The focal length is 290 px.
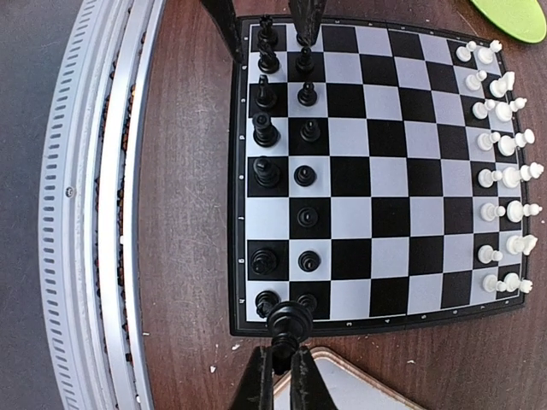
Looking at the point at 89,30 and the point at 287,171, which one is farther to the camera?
the point at 89,30

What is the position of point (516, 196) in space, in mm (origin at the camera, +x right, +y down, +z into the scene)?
(224, -6, 209)

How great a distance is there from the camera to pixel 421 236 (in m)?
0.211

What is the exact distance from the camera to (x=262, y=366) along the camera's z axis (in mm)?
76

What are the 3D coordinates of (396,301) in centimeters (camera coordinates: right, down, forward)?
(9.4, 7.8, 20.8)

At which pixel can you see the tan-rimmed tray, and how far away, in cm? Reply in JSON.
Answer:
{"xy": [338, 357], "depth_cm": 21.4}

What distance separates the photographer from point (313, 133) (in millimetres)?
210

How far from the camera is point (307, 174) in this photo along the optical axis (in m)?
0.212

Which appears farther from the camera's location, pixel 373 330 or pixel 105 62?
pixel 105 62

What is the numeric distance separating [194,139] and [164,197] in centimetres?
5.6

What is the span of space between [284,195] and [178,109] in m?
0.126

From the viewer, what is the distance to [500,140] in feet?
0.689

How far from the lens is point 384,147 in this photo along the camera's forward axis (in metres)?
0.217

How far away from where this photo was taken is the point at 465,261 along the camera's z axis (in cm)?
20.8

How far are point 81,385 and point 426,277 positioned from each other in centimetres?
36.4

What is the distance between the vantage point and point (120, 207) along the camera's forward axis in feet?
0.797

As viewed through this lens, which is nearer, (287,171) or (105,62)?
(287,171)

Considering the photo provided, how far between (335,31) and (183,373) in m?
0.341

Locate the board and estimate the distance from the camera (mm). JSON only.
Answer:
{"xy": [385, 213], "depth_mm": 213}
